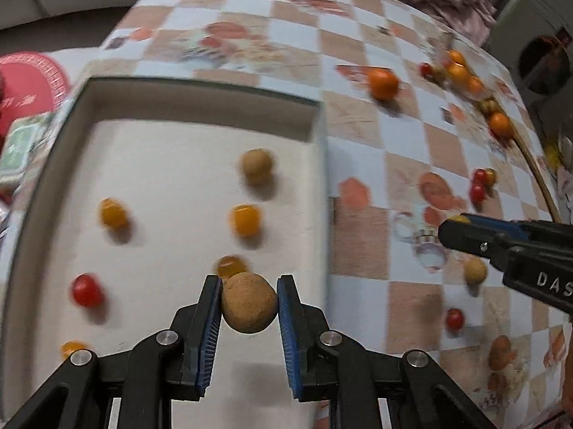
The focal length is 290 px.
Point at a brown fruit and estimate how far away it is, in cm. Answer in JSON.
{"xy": [249, 308], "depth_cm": 10.5}
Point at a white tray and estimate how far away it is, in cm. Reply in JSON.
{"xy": [165, 153], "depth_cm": 22.2}
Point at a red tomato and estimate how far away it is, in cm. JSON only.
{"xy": [87, 290], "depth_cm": 15.6}
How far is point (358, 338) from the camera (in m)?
0.191
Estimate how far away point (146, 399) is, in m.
0.049
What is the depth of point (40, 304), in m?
0.162
